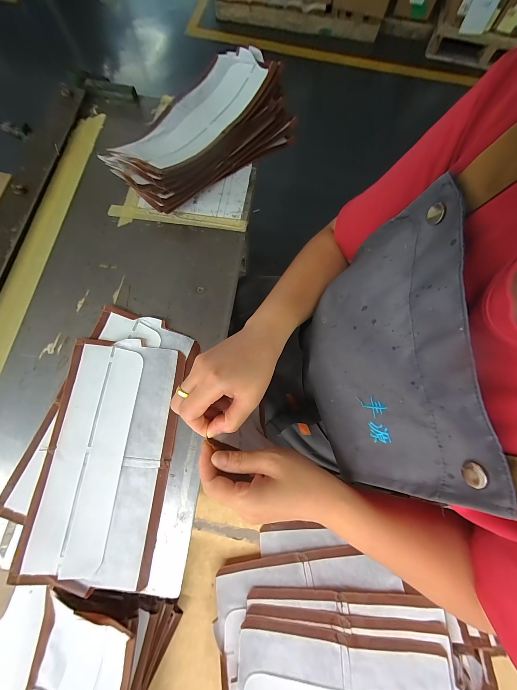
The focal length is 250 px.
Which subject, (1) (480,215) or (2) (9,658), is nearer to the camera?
(1) (480,215)

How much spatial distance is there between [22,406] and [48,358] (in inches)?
2.16

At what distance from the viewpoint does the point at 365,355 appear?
22.5cm

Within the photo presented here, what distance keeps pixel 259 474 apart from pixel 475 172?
0.268 m

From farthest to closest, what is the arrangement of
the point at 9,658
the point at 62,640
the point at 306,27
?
the point at 306,27
the point at 9,658
the point at 62,640

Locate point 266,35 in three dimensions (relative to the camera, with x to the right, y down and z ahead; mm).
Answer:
(48, -1743, 1413)

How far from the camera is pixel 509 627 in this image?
0.179 m

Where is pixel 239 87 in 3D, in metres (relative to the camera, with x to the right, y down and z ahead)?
(-0.025, -0.337, 0.328)

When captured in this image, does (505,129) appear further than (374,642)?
No

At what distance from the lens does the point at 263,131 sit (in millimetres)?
345

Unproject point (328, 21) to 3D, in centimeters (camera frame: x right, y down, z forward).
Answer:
(33.6, -154.4, 120.3)

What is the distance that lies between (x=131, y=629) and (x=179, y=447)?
18.2cm

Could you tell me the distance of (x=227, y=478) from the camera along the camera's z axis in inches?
8.29

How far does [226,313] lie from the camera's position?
302 millimetres

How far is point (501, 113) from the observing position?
0.152 meters

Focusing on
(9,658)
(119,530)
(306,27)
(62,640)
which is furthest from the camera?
(306,27)

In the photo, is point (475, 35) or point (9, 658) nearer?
point (9, 658)

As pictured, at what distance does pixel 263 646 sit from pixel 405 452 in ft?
1.026

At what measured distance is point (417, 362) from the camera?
0.588ft

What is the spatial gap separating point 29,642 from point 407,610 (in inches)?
18.25

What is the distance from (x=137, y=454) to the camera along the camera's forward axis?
254mm

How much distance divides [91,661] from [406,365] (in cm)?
43.8

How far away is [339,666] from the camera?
27.6 centimetres
